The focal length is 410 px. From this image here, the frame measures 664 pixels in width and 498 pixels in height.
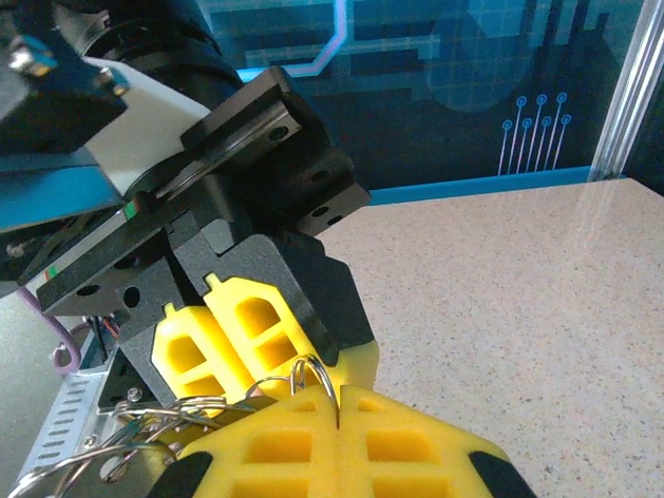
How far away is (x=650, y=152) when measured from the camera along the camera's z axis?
70.4 cm

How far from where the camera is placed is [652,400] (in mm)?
369

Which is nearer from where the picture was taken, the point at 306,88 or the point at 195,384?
the point at 195,384

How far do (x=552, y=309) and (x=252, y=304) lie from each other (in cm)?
45.5

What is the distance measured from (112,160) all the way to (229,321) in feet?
0.167

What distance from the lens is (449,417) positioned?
0.367 metres

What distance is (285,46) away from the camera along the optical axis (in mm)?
612

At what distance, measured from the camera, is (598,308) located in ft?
1.534

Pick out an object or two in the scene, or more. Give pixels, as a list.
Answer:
- keyring (323,374)

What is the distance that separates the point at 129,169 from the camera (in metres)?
0.113

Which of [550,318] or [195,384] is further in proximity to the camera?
[550,318]

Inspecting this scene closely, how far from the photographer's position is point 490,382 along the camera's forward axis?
39.4 cm

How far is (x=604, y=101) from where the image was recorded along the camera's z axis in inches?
28.39

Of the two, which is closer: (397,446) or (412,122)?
(397,446)

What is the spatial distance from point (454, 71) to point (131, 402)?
640mm

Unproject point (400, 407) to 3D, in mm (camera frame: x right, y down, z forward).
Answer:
(13, 30, 78)

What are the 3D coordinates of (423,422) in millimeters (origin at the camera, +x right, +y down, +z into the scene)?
(16, 30, 72)

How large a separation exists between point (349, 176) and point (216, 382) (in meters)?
0.078
